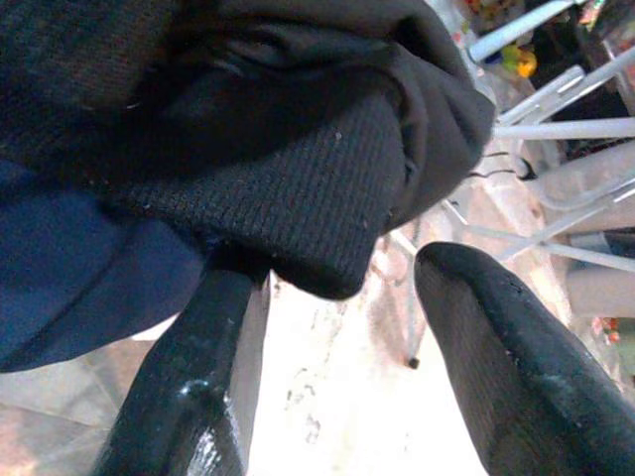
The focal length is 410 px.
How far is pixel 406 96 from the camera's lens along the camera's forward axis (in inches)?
3.96

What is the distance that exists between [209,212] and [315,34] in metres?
0.054

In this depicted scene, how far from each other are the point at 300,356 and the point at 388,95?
76.8 cm

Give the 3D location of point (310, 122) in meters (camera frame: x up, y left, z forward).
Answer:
(0.025, 0.002, 0.085)

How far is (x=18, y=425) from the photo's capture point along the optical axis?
518 millimetres

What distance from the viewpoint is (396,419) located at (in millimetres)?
961

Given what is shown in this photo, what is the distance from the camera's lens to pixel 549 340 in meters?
0.060

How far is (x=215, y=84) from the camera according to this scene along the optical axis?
0.093 meters

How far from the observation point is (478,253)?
0.272 ft

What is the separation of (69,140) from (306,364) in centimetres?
79.8

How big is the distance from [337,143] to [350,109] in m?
0.011

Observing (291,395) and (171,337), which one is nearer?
(171,337)

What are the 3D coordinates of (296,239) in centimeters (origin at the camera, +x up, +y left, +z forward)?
(0.0, 0.5, 7.4)

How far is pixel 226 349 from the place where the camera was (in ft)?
0.200

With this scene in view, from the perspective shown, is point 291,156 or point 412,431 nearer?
point 291,156

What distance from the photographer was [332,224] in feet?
0.250

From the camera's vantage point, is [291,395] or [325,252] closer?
[325,252]

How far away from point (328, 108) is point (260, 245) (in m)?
0.035

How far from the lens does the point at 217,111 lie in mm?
88

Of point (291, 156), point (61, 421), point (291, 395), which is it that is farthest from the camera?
point (291, 395)

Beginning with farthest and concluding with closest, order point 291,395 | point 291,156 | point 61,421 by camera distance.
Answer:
point 291,395 > point 61,421 > point 291,156

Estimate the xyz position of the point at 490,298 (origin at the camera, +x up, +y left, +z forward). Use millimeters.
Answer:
(-10, -29, 68)
